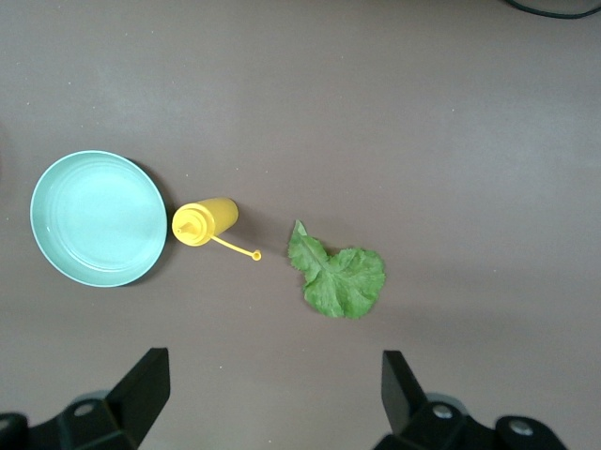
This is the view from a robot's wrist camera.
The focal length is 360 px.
- Grasp planning: width of the mint-green plate? I need it in inches. Tell me briefly.
- Around 7.9 inches, I'd say.
- Which object lies further away from the lens, the yellow squeeze bottle or the mint-green plate? Tell me briefly.
- Probably the mint-green plate.
- camera to the green lettuce leaf distance pls
I need it in inches. Tell me briefly.
- It's roughly 21.2 inches from the lens.
